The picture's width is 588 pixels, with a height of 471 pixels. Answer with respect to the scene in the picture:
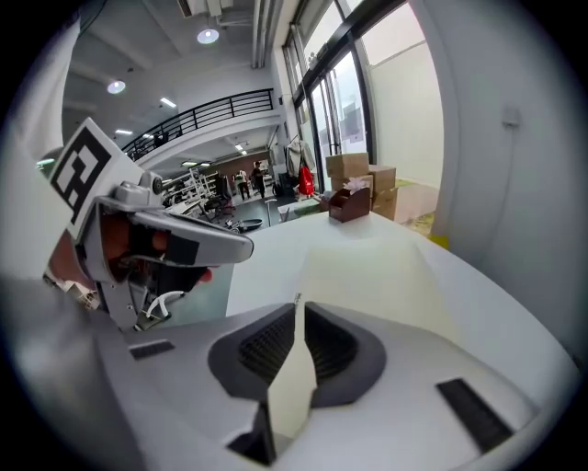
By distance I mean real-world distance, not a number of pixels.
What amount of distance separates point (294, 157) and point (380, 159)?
1.88m

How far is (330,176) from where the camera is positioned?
3.470 ft

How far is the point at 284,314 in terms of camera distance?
3.50 inches

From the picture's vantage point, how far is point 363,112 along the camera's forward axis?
121.6 centimetres

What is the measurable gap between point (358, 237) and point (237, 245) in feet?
1.33

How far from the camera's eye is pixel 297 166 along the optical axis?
9.138ft

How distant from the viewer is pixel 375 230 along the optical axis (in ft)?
1.50

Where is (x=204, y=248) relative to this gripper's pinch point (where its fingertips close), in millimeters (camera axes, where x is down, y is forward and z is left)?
(-42, -8, 70)

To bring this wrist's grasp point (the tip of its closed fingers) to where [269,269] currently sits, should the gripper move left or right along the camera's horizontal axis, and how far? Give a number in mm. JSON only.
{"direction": "left", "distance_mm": 77}

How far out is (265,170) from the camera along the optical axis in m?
5.15

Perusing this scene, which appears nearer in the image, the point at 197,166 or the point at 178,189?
the point at 178,189

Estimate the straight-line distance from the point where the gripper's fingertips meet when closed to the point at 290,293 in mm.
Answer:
203

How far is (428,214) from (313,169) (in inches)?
108.43

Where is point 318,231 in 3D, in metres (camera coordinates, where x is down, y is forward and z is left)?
(-0.016, 0.518, -0.069)

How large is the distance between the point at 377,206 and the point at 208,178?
6.19 m

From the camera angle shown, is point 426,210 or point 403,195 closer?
point 426,210

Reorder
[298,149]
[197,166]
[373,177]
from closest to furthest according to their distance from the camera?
[373,177]
[298,149]
[197,166]

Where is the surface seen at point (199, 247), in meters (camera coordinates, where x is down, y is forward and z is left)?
(0.010, 0.096, 0.079)

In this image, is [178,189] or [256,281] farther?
[178,189]

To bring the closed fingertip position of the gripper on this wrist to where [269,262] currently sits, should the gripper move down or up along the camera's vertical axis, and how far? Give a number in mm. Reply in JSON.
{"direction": "down", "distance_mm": 27}

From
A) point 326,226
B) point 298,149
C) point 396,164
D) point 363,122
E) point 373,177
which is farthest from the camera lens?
point 298,149

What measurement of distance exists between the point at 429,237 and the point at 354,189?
2.109 feet

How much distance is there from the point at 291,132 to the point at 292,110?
25.49 inches

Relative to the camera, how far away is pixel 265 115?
12.218 feet

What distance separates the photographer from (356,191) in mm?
502

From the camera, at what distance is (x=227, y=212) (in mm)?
3974

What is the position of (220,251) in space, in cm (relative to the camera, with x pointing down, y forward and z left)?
(1.4, 10.9, 6.8)
